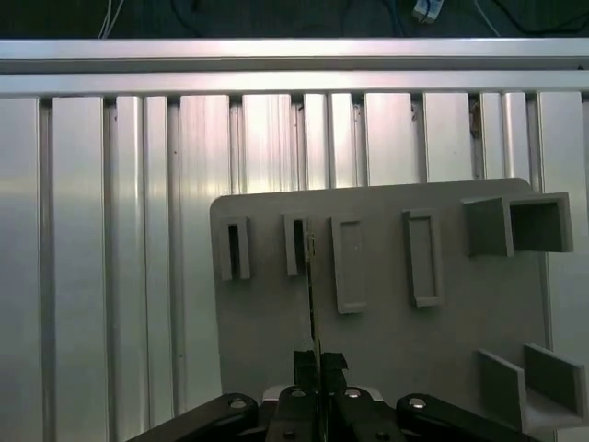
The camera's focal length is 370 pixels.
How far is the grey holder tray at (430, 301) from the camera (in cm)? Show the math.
Actual span ≈ 20.7 cm
Edges: (218, 323), (544, 303)
Apparent span = sqrt((544 - 218)^2 + (323 - 303)^2) = 327 px
Distance = focal length * actual span / apparent span = 370 * 20.7 / 327 = 23.4 cm
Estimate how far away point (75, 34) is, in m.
1.050
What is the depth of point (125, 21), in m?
1.054
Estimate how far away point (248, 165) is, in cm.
23.4
